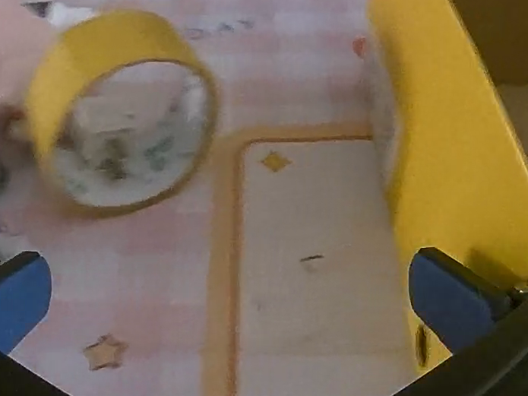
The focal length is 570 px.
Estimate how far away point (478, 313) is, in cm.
9.4
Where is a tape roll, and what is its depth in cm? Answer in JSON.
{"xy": [102, 161], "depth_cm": 27.7}
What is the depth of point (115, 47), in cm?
23.2
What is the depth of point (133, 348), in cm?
22.0
